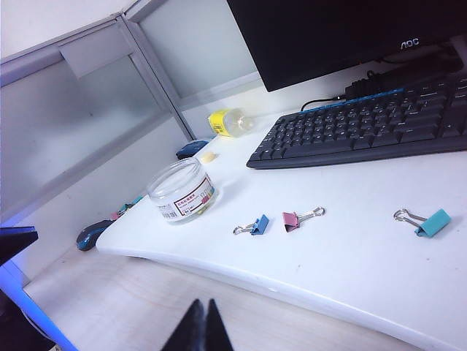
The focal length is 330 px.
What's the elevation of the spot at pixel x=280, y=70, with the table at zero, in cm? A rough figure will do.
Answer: 11
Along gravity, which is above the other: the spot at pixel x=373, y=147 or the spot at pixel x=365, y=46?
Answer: spot at pixel x=365, y=46
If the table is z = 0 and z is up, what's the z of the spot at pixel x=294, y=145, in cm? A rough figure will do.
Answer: 2
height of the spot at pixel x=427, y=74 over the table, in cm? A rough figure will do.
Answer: 2
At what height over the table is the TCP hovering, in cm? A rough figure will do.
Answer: 16
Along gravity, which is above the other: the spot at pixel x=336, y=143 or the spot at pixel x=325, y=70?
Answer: spot at pixel x=325, y=70
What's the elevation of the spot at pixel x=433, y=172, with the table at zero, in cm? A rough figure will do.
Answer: 0
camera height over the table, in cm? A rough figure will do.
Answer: 22
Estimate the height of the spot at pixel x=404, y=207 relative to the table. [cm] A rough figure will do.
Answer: 0
